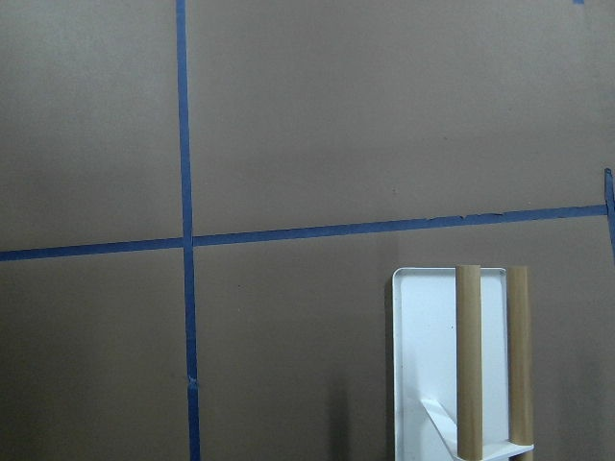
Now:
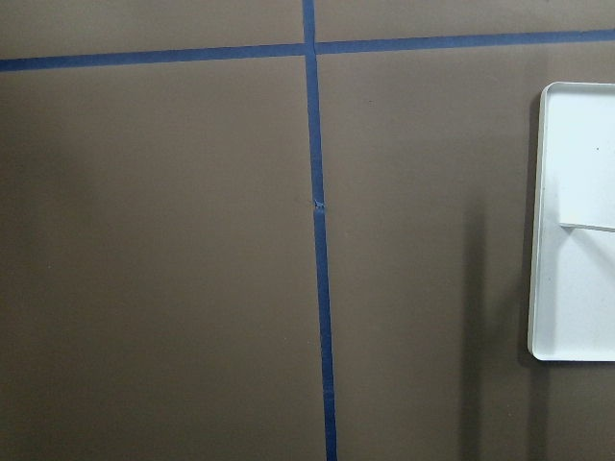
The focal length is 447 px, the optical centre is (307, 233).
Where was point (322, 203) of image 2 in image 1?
[195, 378]
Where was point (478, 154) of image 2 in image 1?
[337, 332]
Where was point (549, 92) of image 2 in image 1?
[398, 276]
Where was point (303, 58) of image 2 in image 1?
[181, 250]
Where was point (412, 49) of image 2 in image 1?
[276, 240]
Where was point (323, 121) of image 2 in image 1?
[198, 304]
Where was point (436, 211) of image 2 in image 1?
[301, 387]
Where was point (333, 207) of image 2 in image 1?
[206, 383]
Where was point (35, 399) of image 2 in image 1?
out of view
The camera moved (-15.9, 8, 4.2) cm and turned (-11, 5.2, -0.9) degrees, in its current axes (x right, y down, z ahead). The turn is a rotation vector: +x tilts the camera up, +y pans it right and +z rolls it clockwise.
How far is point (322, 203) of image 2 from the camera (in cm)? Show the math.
In image 1: (195, 378)
Lens distortion: small
Corrected for the turn = (195, 378) rotated by (11, -5.2, 0.9) degrees = (155, 288)
Parallax in x = 155 - 322 = -167 px
Pixels from centre = 155 - 307 = -152 px
Depth = (focal length * move right - pixels from centre * move ahead) / parallax = (447 * (-15.9) - (-152) * 4.2) / (-167) = (-7107.3 - (-638.4)) / (-167) = -6468.9 / (-167) = 38.7 cm
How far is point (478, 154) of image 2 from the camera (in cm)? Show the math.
In image 1: (337, 332)
Lens distortion: small
Corrected for the turn = (337, 332) rotated by (11, -5.2, 0.9) degrees = (295, 245)
Parallax in x = 295 - 478 = -183 px
Pixels from centre = 295 - 307 = -12 px
Depth = (focal length * move right - pixels from centre * move ahead) / parallax = (447 * (-15.9) - (-12) * 4.2) / (-183) = (-7107.3 - (-50.4)) / (-183) = -7056.9 / (-183) = 38.6 cm
